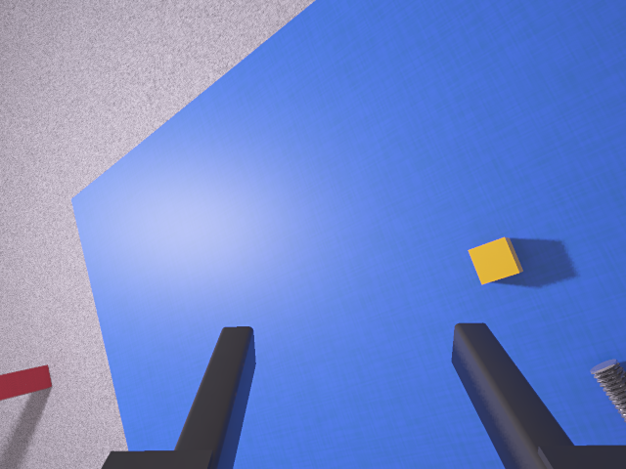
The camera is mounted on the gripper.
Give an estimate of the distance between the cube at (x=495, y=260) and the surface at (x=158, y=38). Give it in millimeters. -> 1816 millimeters
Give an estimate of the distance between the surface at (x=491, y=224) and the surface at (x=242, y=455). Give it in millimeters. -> 363 millimeters
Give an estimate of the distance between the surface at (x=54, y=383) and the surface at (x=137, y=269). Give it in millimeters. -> 1905 millimeters
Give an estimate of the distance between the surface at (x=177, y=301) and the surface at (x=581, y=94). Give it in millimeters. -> 470 millimeters
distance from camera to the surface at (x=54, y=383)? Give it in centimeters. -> 207.4 centimeters
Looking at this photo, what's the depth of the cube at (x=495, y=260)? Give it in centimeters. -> 33.2 centimeters
